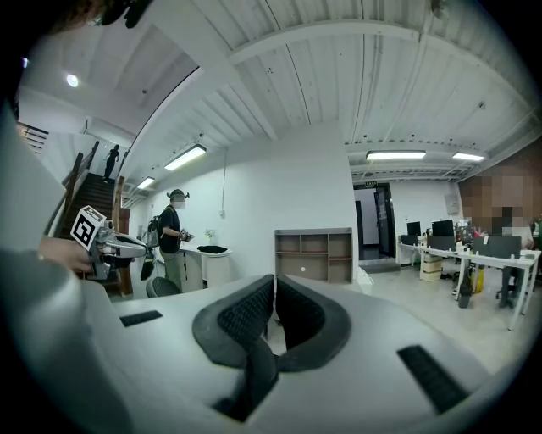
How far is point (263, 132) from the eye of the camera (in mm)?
1993

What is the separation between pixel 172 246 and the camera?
4.586 feet

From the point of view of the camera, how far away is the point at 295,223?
163.8 centimetres

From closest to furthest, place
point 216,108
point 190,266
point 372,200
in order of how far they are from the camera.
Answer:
point 216,108 → point 190,266 → point 372,200

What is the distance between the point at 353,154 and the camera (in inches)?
84.97

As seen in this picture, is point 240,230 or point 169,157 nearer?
point 240,230

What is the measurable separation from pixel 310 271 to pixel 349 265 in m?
0.466

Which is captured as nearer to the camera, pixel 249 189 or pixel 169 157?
pixel 249 189

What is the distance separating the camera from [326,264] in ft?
4.585

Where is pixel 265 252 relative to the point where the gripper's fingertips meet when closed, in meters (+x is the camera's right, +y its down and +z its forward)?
(-0.102, 0.483, 1.649)

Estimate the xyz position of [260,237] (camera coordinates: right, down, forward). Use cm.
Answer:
(-18.4, 34.0, 181.0)

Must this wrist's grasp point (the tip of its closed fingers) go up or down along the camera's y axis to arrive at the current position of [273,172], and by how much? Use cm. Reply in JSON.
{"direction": "up", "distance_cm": 67.8}

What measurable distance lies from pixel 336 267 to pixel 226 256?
137.9cm

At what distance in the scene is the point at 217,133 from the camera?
1940 mm

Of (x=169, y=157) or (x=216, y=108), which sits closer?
(x=216, y=108)

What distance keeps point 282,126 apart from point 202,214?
2.174m

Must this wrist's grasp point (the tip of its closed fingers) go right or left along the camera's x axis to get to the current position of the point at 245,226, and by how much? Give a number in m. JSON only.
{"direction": "left", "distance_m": 0.425}

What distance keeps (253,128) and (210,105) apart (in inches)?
30.34

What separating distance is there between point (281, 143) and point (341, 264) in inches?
75.14

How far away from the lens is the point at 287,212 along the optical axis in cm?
170.1

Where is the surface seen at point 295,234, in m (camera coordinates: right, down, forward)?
(0.278, 0.247, 1.535)

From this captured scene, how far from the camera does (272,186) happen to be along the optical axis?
183.6 cm

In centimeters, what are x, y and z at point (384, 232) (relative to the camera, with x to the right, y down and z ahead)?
(364.6, 61.1, 341.4)

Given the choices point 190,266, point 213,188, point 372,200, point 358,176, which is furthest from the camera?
point 372,200

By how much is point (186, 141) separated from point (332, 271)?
324.2cm

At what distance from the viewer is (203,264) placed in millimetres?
2179

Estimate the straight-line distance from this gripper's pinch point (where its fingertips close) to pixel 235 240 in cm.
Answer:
198.9
